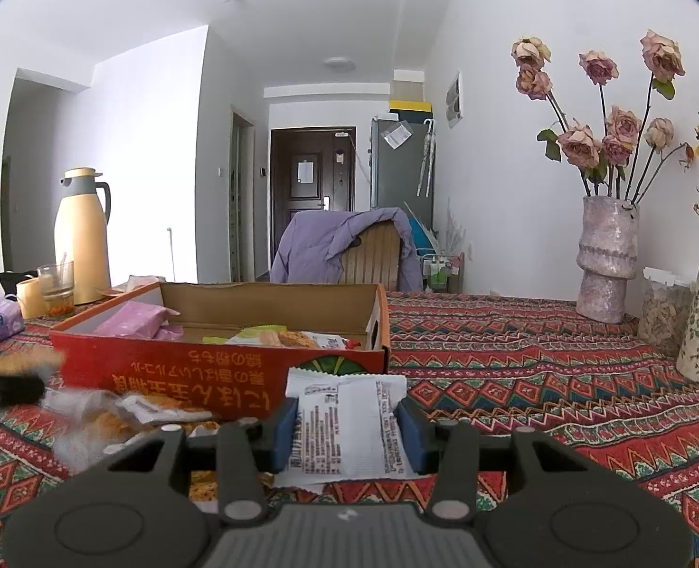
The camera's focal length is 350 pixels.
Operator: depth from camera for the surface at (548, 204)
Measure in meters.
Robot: ~1.034 meters
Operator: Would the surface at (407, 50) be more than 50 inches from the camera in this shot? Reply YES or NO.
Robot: YES
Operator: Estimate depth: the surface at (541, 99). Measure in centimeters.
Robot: ~53.0 centimeters
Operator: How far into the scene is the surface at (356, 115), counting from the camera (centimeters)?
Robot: ~449.8 centimeters
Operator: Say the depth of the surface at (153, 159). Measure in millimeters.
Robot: ~2581 millimeters
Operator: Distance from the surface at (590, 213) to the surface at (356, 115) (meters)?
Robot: ~4.526 meters
